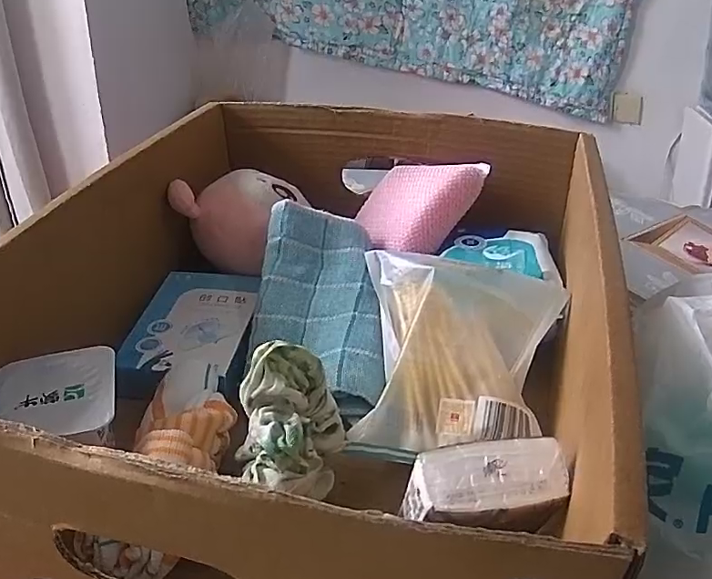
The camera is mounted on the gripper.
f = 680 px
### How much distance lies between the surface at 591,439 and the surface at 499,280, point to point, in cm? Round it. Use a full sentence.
The actual distance between the surface at 591,439 and the surface at 499,280 is close to 14 cm.

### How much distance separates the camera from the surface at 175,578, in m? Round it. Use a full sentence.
The surface at 175,578 is at a depth of 0.23 m.

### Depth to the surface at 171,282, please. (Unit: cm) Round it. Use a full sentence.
The camera sees the surface at 171,282 at a depth of 42 cm.

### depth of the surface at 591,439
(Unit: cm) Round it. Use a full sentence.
The surface at 591,439 sits 21 cm from the camera.

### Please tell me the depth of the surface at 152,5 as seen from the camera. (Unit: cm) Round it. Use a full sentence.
Seen from the camera, the surface at 152,5 lies at a depth of 151 cm.

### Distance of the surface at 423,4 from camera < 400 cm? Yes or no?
yes

